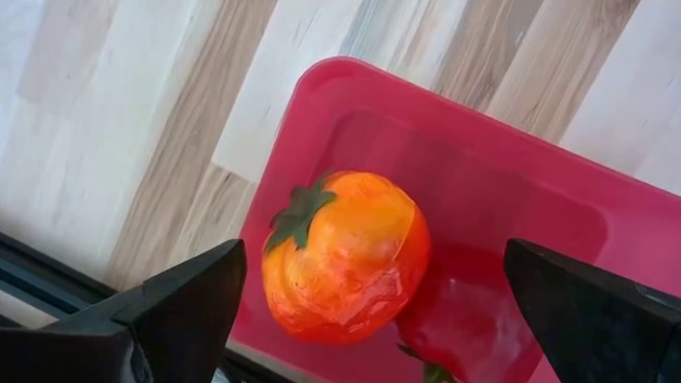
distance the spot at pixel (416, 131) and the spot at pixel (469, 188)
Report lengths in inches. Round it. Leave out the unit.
2

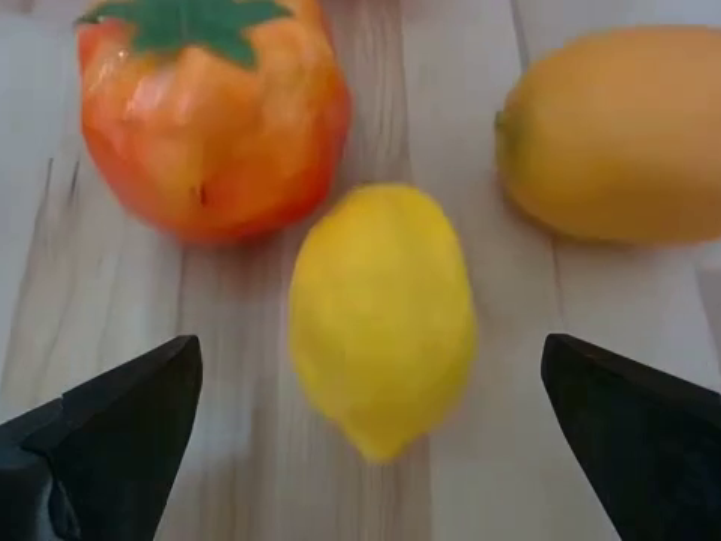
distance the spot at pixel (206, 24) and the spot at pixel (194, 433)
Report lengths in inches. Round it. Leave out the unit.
4

